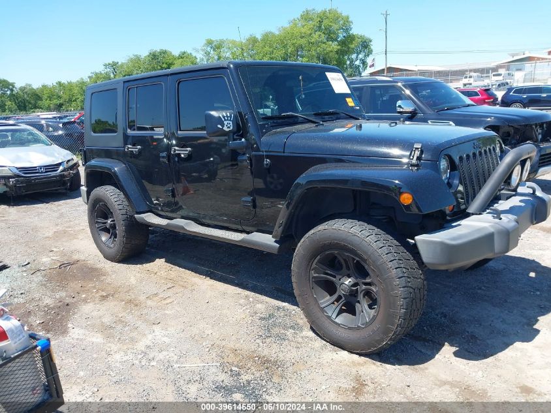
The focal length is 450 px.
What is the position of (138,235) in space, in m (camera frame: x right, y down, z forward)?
(-1.55, 0.33, 5.11)

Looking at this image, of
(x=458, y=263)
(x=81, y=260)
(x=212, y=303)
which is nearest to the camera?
(x=458, y=263)

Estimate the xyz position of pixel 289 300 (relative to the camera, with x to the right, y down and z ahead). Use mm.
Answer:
(129, 864, 4148)

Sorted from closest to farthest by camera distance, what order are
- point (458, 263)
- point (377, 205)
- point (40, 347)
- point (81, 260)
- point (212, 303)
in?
point (40, 347), point (458, 263), point (377, 205), point (212, 303), point (81, 260)

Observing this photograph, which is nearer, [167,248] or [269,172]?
[269,172]

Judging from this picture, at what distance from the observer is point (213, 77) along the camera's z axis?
4004 millimetres

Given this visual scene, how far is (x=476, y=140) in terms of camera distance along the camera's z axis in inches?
134

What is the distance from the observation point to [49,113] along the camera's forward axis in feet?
95.2

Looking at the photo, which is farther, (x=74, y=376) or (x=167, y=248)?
(x=167, y=248)

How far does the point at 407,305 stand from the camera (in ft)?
9.28

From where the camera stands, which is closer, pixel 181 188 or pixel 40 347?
pixel 40 347

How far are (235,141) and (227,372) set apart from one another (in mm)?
1804

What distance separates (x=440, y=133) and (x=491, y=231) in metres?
0.83

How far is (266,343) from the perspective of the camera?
3.43m

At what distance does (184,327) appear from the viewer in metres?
3.73

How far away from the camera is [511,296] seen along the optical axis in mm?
3997

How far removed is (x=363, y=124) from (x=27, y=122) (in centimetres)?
1545

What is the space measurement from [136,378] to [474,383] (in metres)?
2.21

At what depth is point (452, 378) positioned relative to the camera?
2.91 metres

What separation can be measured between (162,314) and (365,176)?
2.22m

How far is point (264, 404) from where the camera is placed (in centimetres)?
274

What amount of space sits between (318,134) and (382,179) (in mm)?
797

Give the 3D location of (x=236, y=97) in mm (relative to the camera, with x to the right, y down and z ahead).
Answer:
(-332, -917, 3795)
